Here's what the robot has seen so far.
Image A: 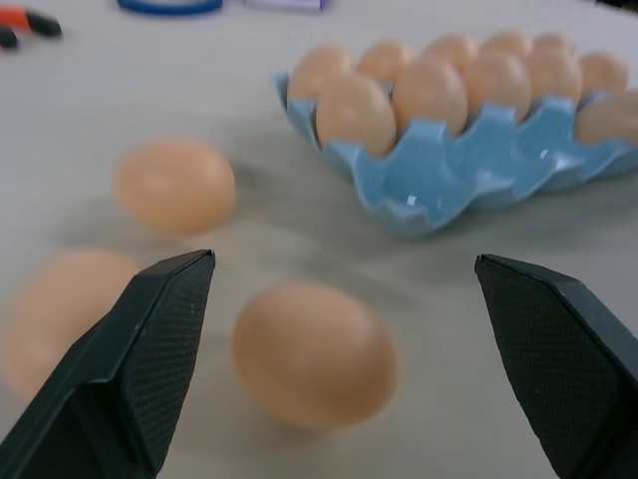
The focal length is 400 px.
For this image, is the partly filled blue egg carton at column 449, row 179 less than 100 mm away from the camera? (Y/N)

N

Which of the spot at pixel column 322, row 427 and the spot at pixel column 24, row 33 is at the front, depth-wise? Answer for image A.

the spot at pixel column 322, row 427

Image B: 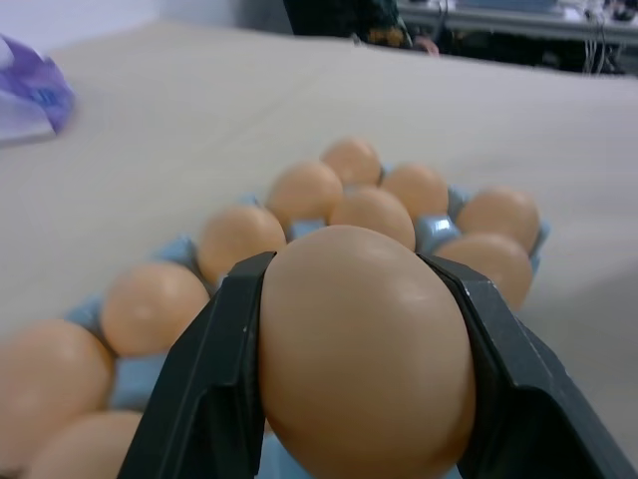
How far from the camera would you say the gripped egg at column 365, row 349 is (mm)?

approximately 63 mm

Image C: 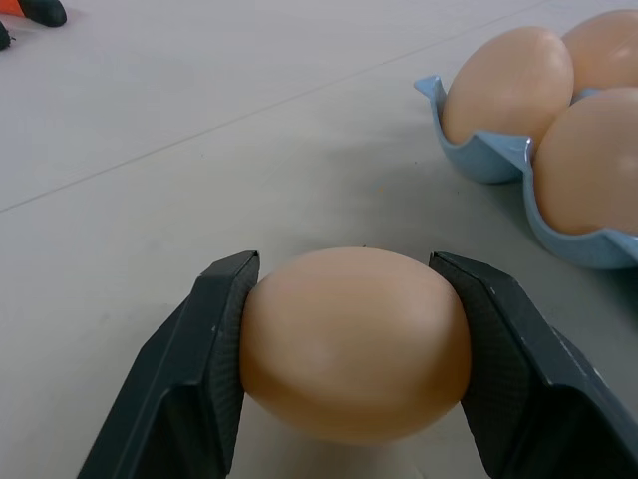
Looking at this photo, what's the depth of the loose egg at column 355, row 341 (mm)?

approximately 68 mm

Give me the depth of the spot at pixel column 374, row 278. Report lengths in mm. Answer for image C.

approximately 76 mm

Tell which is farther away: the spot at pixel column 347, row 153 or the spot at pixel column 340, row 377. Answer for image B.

the spot at pixel column 347, row 153

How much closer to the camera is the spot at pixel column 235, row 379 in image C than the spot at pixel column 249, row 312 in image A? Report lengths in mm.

40 mm

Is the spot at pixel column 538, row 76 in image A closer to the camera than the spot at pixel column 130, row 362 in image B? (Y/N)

N

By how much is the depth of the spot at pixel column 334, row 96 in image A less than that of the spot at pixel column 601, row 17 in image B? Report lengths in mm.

888 mm

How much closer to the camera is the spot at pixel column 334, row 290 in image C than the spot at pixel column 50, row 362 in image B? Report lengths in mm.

51 mm

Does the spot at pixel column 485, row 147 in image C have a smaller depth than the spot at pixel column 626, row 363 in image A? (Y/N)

N

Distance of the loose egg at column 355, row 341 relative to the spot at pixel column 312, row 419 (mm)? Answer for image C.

approximately 16 mm

